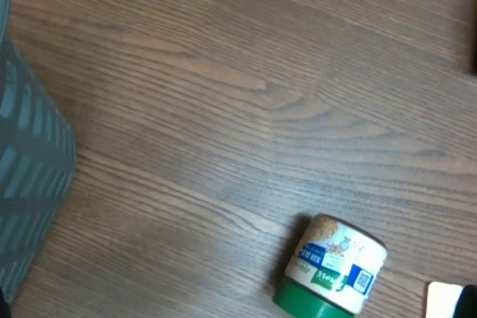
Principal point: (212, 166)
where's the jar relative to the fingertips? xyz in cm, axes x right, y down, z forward [8.7, 5.6, 21.1]
